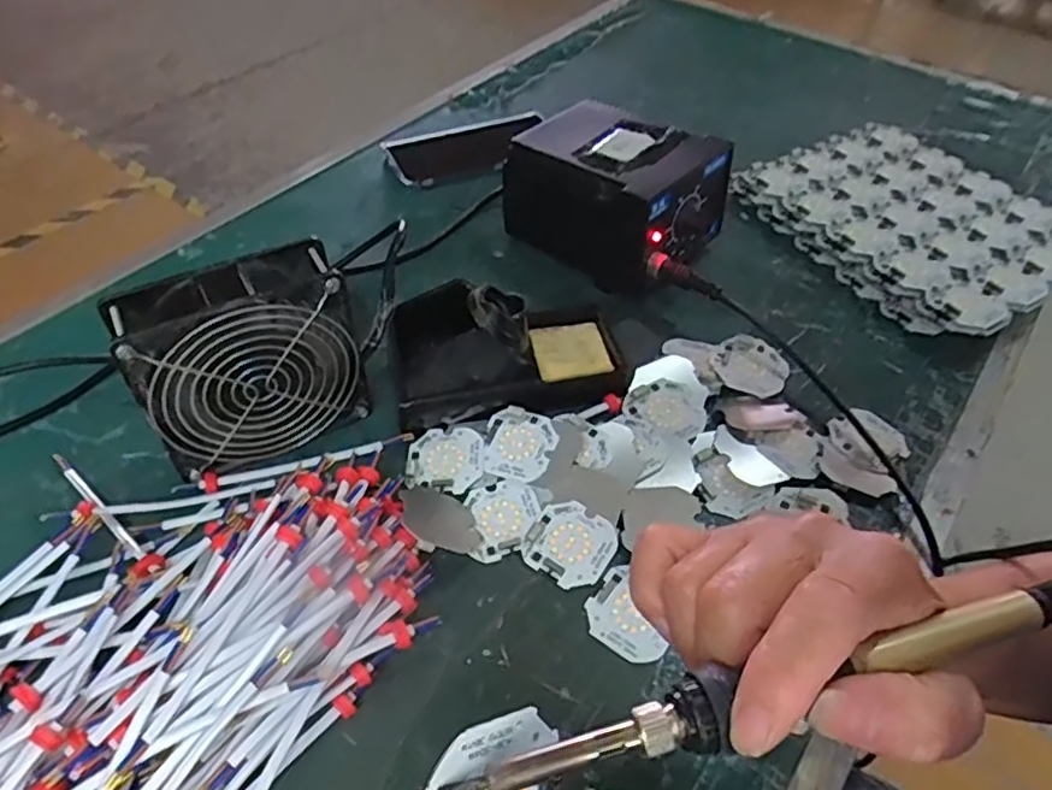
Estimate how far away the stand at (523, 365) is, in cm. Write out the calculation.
Edge pixels: (392, 371), (615, 340)
Physical size ≈ 14.5 cm
Size in pixels = √((615 − 392)² + (371 − 340)²) = 225 px
Focal length ≈ 710 px
Depth = focal length × physical size / size in pixels = 710 × 14.5 / 225 = 45.8 cm
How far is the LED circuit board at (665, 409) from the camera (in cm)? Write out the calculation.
Edge pixels: (624, 398), (707, 421)
Physical size ≈ 5.6 cm
Size in pixels = √((707 − 624)² + (421 − 398)²) = 86 px
Depth = focal length × physical size / size in pixels = 710 × 5.6 / 86 = 46.2 cm
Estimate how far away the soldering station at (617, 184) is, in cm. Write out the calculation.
Edge pixels: (503, 166), (720, 230)
Physical size ≈ 18.1 cm
Size in pixels = √((720 − 503)² + (230 − 166)²) = 226 px
Depth = focal length × physical size / size in pixels = 710 × 18.1 / 226 = 56.9 cm
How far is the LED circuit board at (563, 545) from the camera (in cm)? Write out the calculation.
Edge pixels: (535, 523), (607, 568)
Physical size ≈ 4.8 cm
Size in pixels = √((607 − 535)² + (568 − 523)²) = 85 px
Depth = focal length × physical size / size in pixels = 710 × 4.8 / 85 = 40.1 cm
